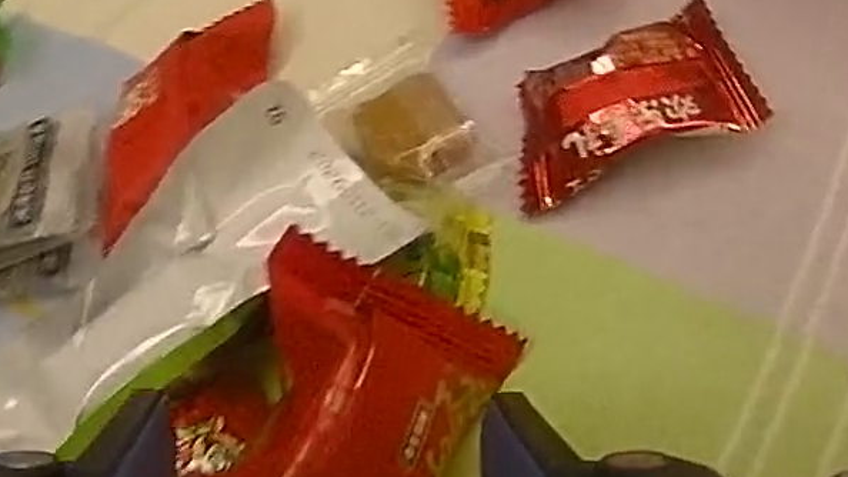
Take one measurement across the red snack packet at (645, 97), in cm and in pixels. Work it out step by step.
Actual size ≈ 5.0 cm
Endpoints: (522, 153), (736, 57)
Apparent size = sqrt((736 - 522)^2 + (153 - 57)^2) = 235 px
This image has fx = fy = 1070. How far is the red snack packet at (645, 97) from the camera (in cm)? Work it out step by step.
Distance from the camera = focal length * actual size / apparent size = 1070 * 5.0 / 235 = 22.8 cm
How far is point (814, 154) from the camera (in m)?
0.204
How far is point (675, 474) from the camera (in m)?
0.097
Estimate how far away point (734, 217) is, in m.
0.203
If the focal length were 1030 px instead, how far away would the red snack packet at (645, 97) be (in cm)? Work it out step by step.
Distance from the camera = focal length * actual size / apparent size = 1030 * 5.0 / 235 = 21.9 cm
